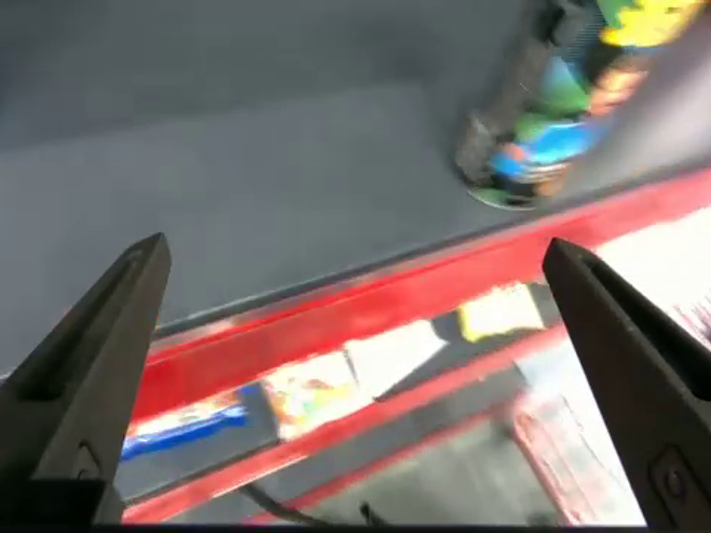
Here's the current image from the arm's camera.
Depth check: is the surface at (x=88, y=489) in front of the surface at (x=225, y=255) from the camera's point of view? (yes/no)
Yes
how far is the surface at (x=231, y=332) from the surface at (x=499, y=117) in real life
7.4 in
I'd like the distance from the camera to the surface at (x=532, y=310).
30.2 in
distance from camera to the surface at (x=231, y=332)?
9.2 in
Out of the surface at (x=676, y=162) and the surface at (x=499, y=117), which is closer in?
The surface at (x=499, y=117)
